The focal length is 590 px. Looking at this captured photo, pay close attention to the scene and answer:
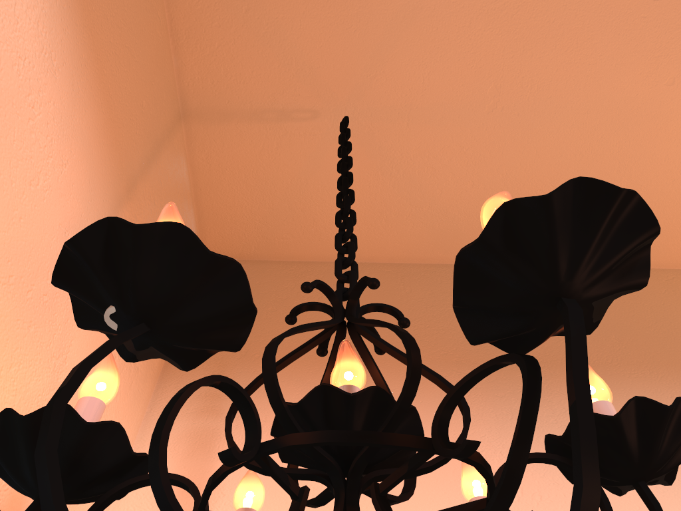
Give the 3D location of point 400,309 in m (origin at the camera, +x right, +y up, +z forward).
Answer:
(0.14, -0.07, 1.37)

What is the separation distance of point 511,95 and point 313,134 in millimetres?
436

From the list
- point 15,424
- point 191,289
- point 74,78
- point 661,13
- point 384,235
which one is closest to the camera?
point 191,289

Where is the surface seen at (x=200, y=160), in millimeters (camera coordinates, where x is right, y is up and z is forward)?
(-322, 274, 1355)

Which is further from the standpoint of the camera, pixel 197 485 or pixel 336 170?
pixel 336 170

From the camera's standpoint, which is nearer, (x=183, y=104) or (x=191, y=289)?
(x=191, y=289)

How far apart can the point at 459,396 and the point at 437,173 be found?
3.36 feet

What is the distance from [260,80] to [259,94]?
1.2 inches

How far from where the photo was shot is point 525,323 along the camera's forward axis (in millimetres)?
368

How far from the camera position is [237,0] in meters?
1.16

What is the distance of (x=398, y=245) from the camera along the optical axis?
59.1 inches

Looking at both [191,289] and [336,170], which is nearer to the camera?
[191,289]

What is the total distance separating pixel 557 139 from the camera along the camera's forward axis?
132 cm

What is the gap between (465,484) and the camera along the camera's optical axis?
0.69m

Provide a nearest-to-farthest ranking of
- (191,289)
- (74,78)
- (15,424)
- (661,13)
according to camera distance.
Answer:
1. (191,289)
2. (15,424)
3. (74,78)
4. (661,13)

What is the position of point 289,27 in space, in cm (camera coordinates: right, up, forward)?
(-10, 50, 118)

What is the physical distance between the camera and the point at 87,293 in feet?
1.27

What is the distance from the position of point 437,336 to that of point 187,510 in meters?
0.63

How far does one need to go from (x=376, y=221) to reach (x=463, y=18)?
50 cm

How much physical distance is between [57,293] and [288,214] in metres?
0.77

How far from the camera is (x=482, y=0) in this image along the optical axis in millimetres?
1155

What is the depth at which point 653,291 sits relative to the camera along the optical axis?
4.78 ft

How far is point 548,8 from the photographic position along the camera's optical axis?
1161 mm
